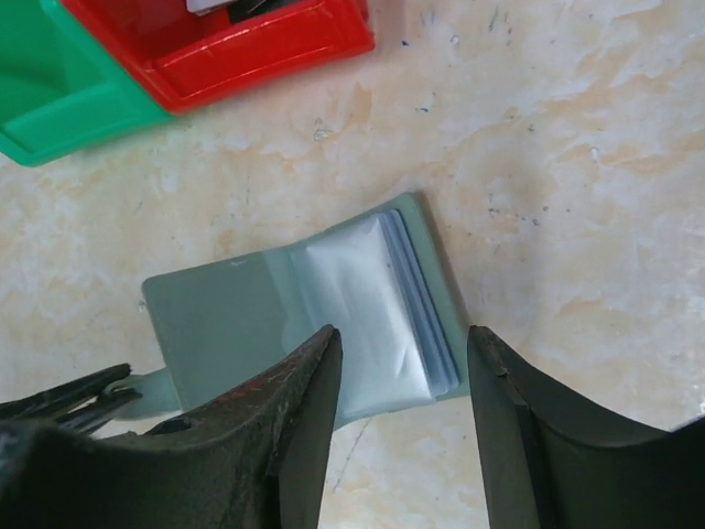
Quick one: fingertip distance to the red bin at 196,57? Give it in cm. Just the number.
17.3
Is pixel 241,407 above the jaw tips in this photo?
no
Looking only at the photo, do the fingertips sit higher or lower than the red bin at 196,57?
lower
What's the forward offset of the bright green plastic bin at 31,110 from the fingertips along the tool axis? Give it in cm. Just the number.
15.8
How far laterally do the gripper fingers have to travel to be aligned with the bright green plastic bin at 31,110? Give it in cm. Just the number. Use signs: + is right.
-21.3
